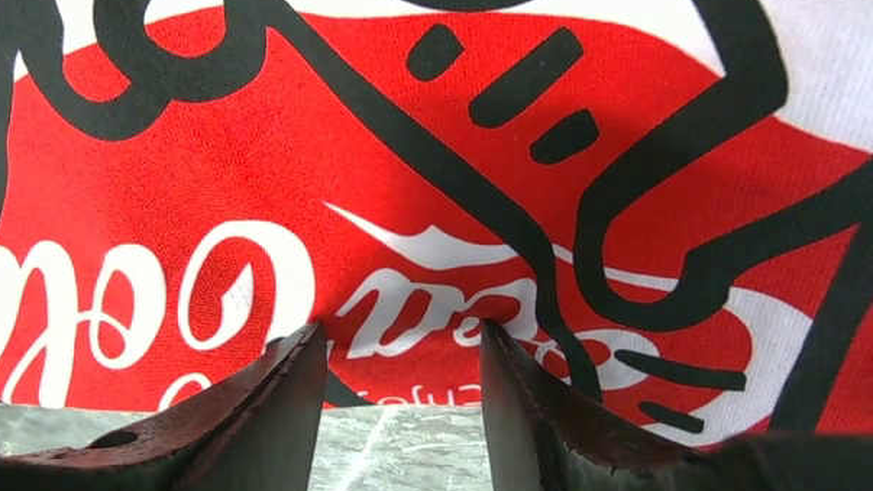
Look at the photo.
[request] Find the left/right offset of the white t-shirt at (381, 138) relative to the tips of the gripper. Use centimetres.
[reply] 0.3 to the left
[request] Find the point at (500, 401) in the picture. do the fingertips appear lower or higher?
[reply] higher
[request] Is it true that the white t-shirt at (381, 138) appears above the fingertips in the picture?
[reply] yes
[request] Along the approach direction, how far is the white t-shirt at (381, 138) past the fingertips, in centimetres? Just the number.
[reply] 1.0
